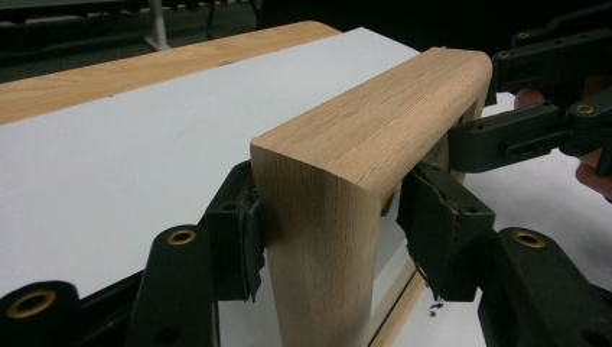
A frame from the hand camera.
Input: Depth to the spot at pixel 51,26, please. (Unit: cm) A rough figure will do. Write numbers in words.
Output: one hundred fifty-six centimetres
Input: Depth to the spot at pixel 550,234, please. (Unit: cm) A rough figure will do. Write numbers in words.
Output: twenty-four centimetres
Input: Depth to the spot at pixel 225,246, please. (Unit: cm) A rough figure will do. Write numbers in words.
Output: seven centimetres
Input: Depth to the spot at pixel 143,125, please. (Unit: cm) A rough figure will do. Write numbers in words.
Output: twenty-five centimetres
Input: Depth to the spot at pixel 35,314, please. (Unit: cm) A rough figure will do. Write numbers in words.
Output: five centimetres
